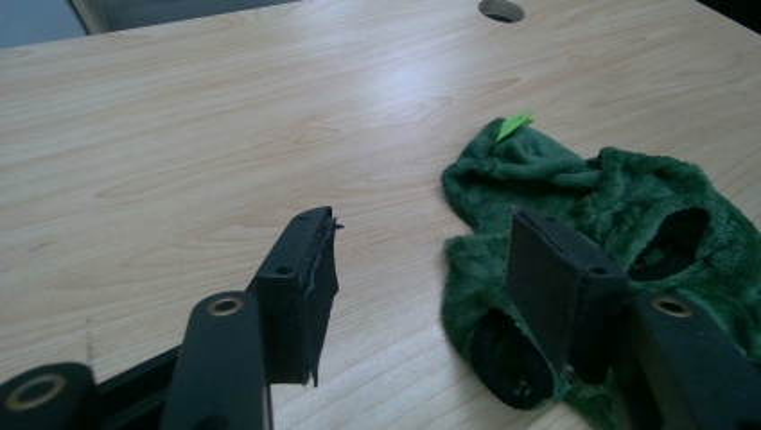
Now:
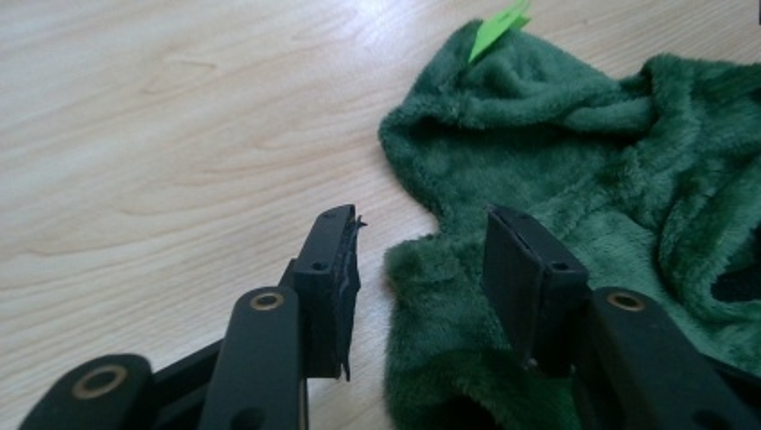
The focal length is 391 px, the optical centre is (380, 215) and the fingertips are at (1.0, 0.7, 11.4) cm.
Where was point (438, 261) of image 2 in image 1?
[475, 245]
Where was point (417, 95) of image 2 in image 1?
[465, 158]
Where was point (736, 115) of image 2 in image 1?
[645, 182]
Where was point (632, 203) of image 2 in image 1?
[589, 227]
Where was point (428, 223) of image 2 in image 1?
[467, 231]
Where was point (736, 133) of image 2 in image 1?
[645, 192]
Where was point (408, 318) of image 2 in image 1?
[456, 274]
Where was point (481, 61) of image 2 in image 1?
[504, 142]
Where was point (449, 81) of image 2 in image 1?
[484, 151]
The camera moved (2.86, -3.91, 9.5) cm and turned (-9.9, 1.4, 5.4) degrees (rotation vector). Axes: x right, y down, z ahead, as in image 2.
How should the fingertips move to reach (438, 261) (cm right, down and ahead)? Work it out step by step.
Match in image 1: (475, 245)
Lens distortion: small
With the camera's turn undone = (475, 245) rotated by (9.9, -1.4, -5.4) degrees = (464, 169)
Shift in y = 169 - 261 = -92 px
Pixels from centre = 169 - 215 = -46 px
Depth = (focal length * move down - pixels from centre * move ahead) / shift = (391 * (-3.91) - (-46) * 9.5) / (-92) = (-1528.81 - (-437)) / (-92) = -1091.81 / (-92) = 11.9 cm
Right of the camera = (x - centre x) * depth / focal length = (438 - 380) * 11.9 / 391 = 1.8 cm
Down from the camera = (y - centre y) * depth / focal length = (261 - 215) * 11.9 / 391 = 1.4 cm
Offset = (right, down, depth) - fingertips = (1.8, 1.4, 11.9) - (1.0, 0.7, 11.4) = (0.8, 0.7, 0.5) cm
Between the fingers? yes
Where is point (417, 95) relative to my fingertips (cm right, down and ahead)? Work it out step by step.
Match in image 1: (465, 158)
Lens distortion: small
With the camera's turn undone = (465, 158) rotated by (9.9, -1.4, -5.4) degrees = (449, 79)
Shift in x = 449 - 417 = 32 px
Pixels from centre = 449 - 380 = 69 px
Depth = (focal length * move right - pixels from centre * move ahead) / shift = (391 * 2.86 - 69 * 9.5) / 32 = (1118.26 - 655.5) / 32 = 462.76 / 32 = 14.5 cm
Right of the camera = (x - centre x) * depth / focal length = (417 - 380) * 14.5 / 391 = 1.4 cm
Down from the camera = (y - centre y) * depth / focal length = (95 - 215) * 14.5 / 391 = -4.5 cm
Offset = (right, down, depth) - fingertips = (1.4, -4.5, 14.5) - (1.0, 0.7, 11.4) = (0.4, -5.2, 3.1) cm
Between the fingers? no
